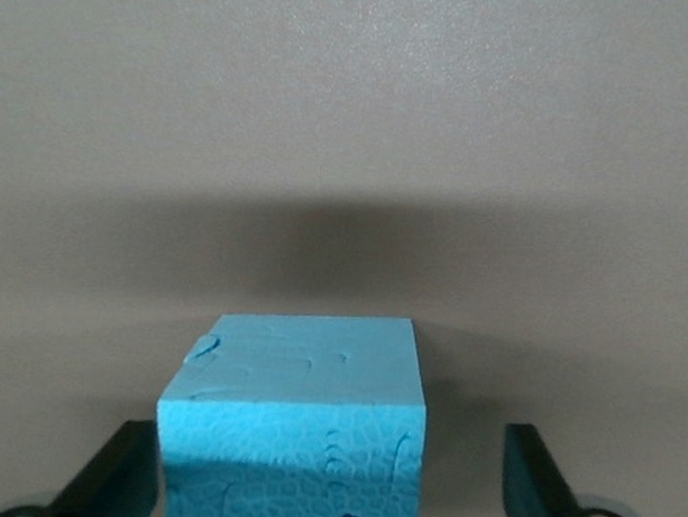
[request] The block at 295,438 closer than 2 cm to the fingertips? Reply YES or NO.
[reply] NO.
